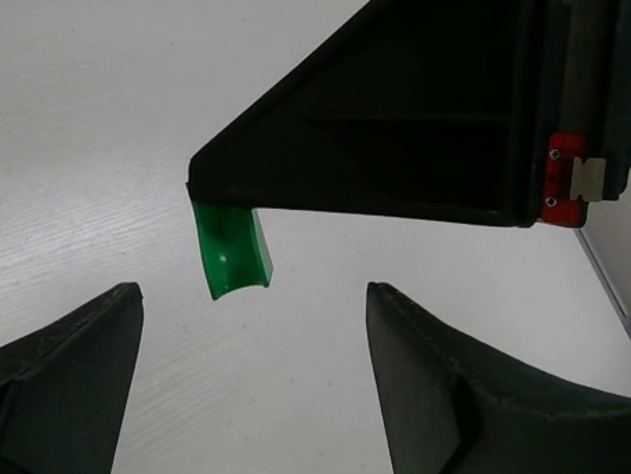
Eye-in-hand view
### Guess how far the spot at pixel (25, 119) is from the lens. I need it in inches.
13.1 inches.

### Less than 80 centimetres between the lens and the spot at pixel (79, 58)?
Yes

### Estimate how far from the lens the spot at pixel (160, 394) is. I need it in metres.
Its depth is about 0.332 metres.

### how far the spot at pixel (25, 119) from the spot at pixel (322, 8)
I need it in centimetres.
That's roughly 32.8 centimetres.

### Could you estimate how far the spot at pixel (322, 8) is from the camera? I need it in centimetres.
I'd say 54.7 centimetres.

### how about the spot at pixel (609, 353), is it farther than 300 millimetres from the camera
Yes

